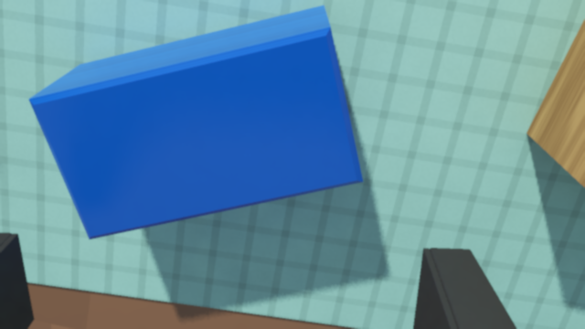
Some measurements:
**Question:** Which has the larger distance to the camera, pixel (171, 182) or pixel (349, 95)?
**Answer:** Pixel (349, 95).

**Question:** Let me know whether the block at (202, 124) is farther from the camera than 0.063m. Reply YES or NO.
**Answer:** YES.

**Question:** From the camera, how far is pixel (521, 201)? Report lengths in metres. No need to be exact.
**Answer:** ~0.18m.

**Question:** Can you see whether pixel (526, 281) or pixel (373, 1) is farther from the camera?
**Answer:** Pixel (526, 281).

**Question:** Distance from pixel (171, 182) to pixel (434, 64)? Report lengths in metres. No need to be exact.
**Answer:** ~0.08m.

